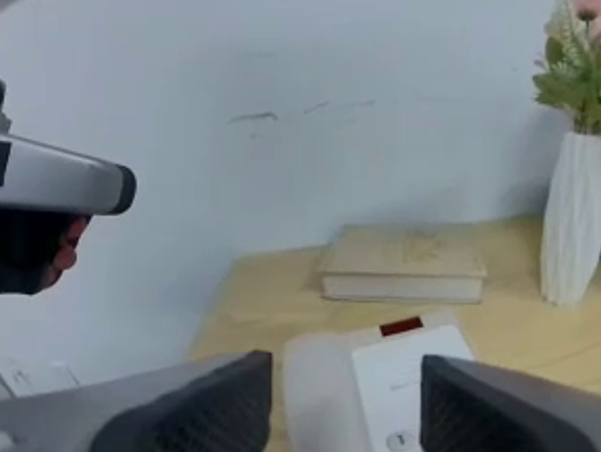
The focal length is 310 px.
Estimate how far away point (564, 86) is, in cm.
26.4
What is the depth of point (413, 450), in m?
0.18
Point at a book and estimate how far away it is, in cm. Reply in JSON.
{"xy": [388, 264], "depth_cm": 42.1}
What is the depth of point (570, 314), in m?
0.34
